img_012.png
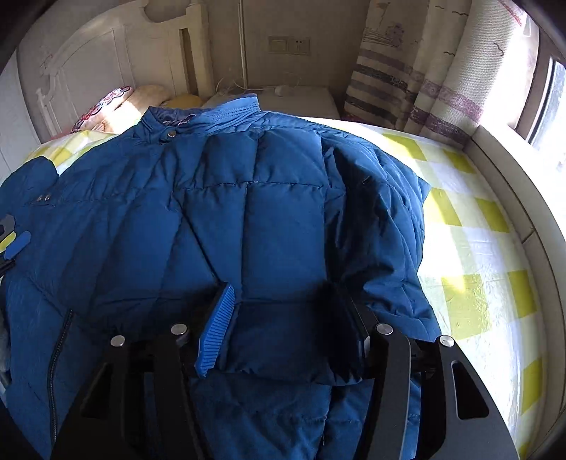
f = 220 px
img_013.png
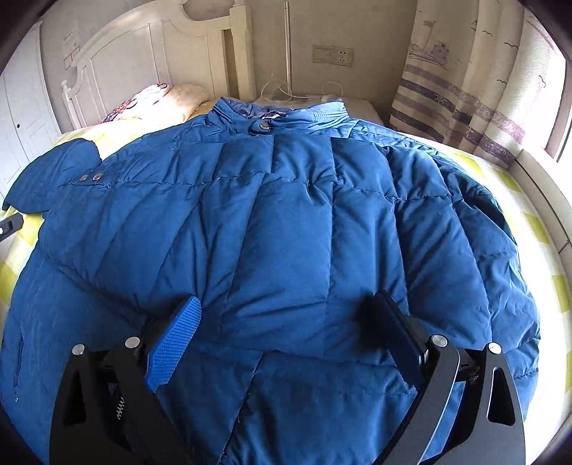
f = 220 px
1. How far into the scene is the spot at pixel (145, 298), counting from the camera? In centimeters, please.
10.5
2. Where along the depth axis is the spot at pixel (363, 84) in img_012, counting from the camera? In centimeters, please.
53.3
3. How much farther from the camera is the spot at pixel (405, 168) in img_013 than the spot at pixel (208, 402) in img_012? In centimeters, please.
7.8
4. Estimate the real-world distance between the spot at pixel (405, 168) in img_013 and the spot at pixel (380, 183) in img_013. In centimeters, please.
3.3
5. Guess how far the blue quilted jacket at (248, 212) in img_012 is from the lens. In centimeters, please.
13.4
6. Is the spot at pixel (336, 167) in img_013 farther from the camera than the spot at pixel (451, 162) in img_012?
No
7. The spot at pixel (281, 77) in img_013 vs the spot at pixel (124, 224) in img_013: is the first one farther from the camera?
Yes
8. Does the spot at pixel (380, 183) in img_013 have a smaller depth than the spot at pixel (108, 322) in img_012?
No
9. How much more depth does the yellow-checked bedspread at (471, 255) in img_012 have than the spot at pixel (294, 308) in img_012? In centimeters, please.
3.8
